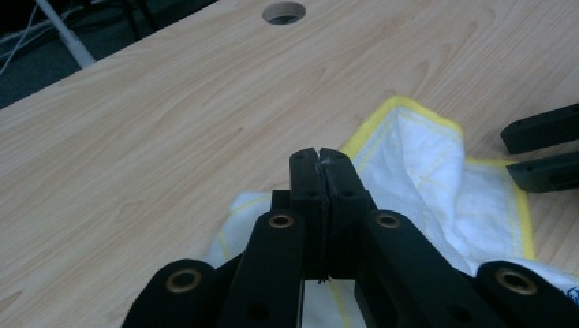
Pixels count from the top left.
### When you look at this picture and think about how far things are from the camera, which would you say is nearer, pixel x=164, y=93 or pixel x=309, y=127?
pixel x=309, y=127

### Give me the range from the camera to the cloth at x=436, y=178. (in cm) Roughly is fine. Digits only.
19

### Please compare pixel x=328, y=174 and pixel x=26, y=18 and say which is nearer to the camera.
pixel x=328, y=174

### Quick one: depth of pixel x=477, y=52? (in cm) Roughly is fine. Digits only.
27

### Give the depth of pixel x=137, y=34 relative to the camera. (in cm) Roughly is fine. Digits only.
110

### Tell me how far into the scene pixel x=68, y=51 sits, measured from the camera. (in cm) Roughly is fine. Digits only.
143

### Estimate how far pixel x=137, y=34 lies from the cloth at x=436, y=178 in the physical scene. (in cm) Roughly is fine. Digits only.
122

